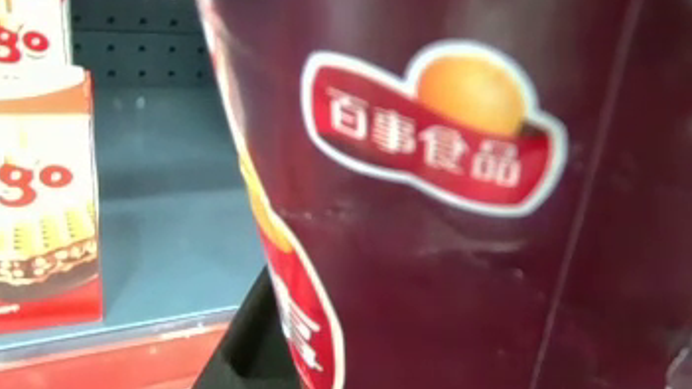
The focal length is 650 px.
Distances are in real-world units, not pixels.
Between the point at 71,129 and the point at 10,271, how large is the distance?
0.259 ft

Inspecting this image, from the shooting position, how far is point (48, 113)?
1.017 ft

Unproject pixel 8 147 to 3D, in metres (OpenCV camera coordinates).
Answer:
(-0.145, -0.020, 0.308)

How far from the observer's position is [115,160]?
0.479 m

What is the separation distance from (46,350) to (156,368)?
0.054 meters

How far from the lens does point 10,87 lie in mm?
313

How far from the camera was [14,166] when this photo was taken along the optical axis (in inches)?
12.36

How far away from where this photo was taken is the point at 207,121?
534 mm

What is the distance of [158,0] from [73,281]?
10.21 inches

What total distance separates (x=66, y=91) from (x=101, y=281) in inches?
4.92

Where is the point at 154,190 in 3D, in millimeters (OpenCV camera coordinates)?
(-127, -2, 464)

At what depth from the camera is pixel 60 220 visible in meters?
0.337

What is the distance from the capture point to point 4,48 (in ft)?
1.396

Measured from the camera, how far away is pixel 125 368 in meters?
0.368

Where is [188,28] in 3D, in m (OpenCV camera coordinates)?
(-0.125, -0.134, 0.550)

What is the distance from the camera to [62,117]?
312 millimetres
